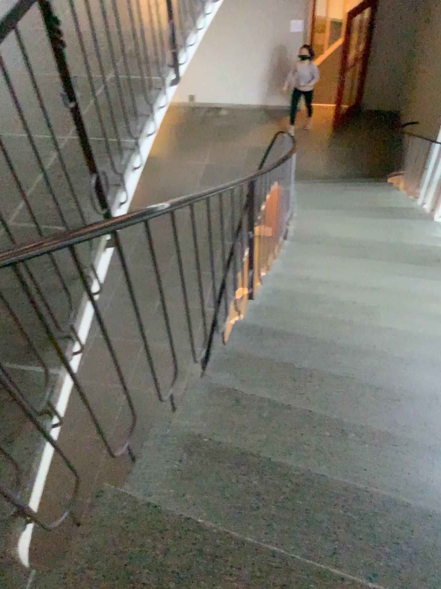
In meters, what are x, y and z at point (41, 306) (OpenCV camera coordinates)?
(-0.56, 0.06, 1.54)

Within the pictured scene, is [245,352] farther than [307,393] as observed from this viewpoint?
Yes

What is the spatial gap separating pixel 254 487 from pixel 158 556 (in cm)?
37

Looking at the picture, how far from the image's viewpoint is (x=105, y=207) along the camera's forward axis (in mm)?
2096

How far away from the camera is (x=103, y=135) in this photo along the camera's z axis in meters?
2.50

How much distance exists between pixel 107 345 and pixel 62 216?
820mm

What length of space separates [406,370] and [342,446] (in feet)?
2.45

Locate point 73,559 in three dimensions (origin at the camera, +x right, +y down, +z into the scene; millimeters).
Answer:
(-370, 685, 1243)

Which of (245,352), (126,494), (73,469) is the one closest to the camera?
(73,469)

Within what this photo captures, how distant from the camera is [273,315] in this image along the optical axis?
282 centimetres

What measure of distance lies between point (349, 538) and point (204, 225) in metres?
1.16

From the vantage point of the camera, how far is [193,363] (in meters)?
2.07

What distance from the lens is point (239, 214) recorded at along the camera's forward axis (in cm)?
249

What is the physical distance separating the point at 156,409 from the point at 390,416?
94 centimetres

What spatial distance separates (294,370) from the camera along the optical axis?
2229 mm

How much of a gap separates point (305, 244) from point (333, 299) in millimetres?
1298

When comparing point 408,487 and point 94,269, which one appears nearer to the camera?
point 408,487

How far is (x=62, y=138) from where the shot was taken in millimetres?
2438

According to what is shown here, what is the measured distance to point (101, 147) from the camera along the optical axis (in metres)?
2.44

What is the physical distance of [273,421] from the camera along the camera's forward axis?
1.84 metres

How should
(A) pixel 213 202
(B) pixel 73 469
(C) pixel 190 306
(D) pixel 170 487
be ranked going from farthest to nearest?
1. (A) pixel 213 202
2. (C) pixel 190 306
3. (D) pixel 170 487
4. (B) pixel 73 469

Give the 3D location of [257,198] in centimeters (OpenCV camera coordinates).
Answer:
(24, -57, 312)
